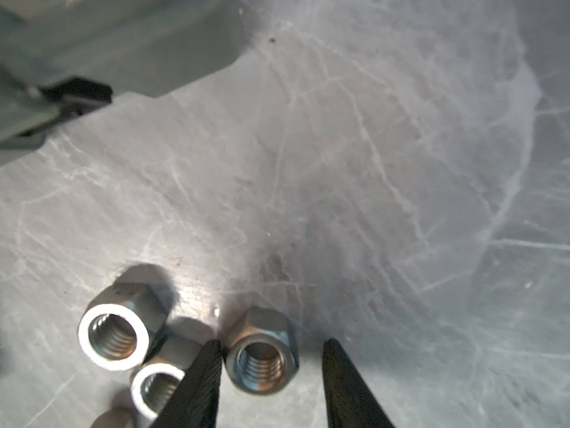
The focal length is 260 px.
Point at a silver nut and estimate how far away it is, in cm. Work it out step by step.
Position in the image: (106, 325)
Opposite edges: (91, 302), (152, 347)
Size in pixels = √((152 - 91)² + (347 - 302)²) = 76 px
Real size ≈ 2.5 cm
Depth = focal length × real size / size in pixels = 260 × 2.5 / 76 = 8.6 cm
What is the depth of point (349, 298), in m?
0.10
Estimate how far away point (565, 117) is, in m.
0.08
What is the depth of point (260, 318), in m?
0.09
